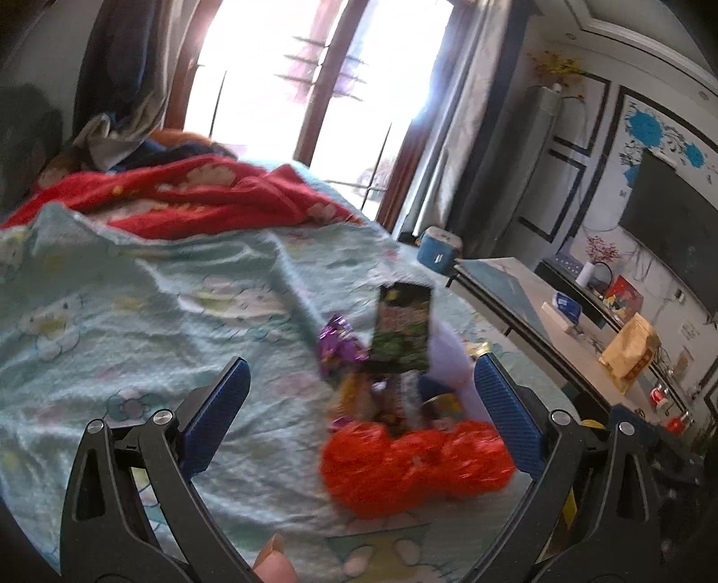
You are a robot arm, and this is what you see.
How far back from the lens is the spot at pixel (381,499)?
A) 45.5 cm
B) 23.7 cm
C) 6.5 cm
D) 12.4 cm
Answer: D
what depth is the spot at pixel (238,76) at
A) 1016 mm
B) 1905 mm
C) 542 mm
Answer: A
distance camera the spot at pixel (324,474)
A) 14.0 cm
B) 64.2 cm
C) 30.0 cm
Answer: A
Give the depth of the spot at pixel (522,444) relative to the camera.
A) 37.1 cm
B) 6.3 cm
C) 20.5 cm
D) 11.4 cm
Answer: B
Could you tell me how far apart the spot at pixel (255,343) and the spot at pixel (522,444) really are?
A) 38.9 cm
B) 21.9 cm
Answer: B
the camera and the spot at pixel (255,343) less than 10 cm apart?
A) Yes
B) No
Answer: B
